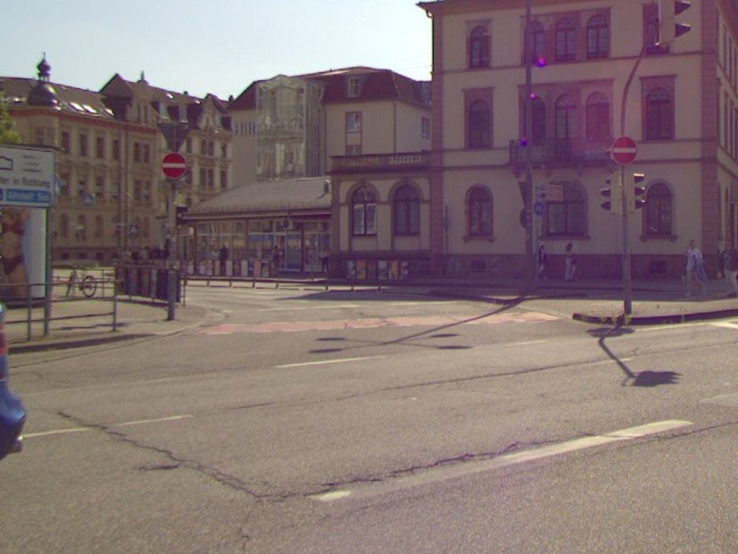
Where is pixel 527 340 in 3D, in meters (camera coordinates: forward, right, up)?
(14.47, 2.66, -1.03)

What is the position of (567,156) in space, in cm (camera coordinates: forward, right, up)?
(3974, 922, 536)

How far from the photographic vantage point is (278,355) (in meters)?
13.4

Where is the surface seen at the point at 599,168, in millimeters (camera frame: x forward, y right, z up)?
(38643, 10478, 4749)

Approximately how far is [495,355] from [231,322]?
10080 mm

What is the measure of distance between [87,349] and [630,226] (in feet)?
93.0

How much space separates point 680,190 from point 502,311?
19226 mm

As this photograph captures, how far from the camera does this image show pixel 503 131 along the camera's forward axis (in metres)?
41.0

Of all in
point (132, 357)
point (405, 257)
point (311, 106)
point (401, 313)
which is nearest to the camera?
point (132, 357)

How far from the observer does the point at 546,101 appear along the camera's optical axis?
39.8 metres

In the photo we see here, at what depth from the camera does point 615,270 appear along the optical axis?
126 ft

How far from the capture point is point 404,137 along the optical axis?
3005 inches

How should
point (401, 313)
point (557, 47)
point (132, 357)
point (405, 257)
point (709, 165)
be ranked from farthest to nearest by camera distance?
point (405, 257) > point (557, 47) > point (709, 165) > point (401, 313) > point (132, 357)

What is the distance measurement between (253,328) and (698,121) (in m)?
25.5

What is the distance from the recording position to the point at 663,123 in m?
40.5

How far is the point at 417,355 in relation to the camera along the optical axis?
12.6 metres

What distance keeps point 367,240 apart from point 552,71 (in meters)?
12.8

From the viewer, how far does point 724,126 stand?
39836 mm

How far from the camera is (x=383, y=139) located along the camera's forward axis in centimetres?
7562

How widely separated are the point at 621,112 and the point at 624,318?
2341cm

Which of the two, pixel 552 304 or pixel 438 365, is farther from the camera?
pixel 552 304

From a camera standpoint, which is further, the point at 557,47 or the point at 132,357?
the point at 557,47

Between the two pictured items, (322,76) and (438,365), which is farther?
(322,76)
